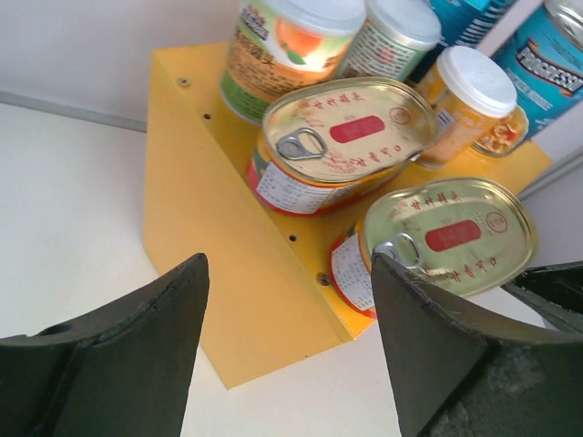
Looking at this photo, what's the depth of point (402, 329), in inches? about 4.2 in
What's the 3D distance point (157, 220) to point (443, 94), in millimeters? about 326 mm
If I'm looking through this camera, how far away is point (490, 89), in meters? about 0.253 m
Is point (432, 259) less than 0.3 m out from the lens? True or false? true
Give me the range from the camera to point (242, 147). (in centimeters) about 23.9 cm
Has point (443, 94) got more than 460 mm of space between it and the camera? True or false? false
